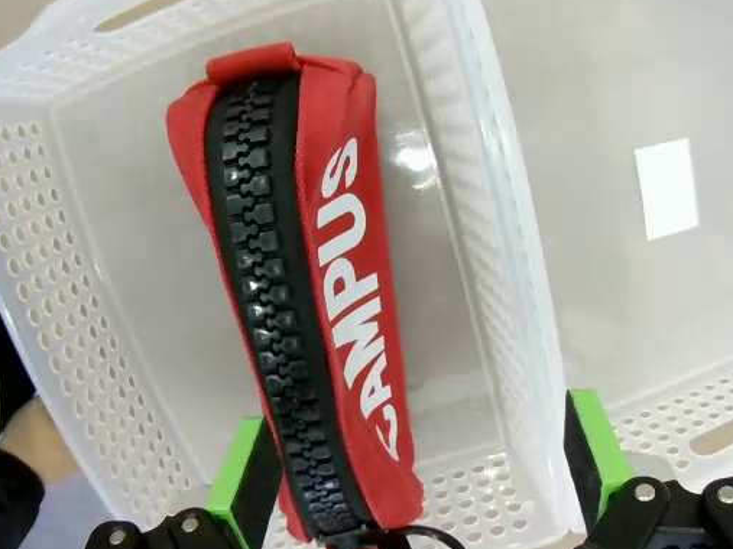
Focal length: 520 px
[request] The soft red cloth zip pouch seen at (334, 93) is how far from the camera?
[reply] The soft red cloth zip pouch seen at (334, 93) sits about 0.165 m away.
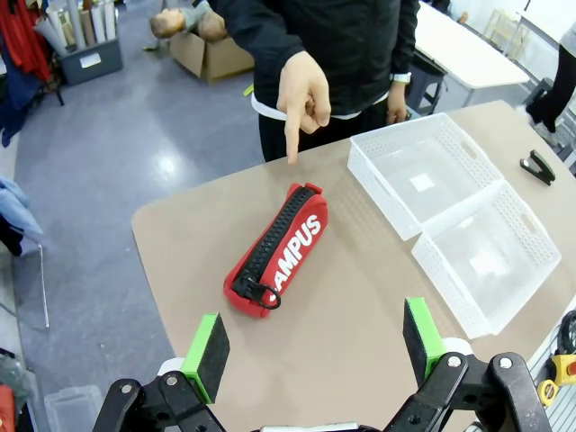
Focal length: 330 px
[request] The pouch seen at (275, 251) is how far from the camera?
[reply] The pouch seen at (275, 251) sits about 0.428 m away.
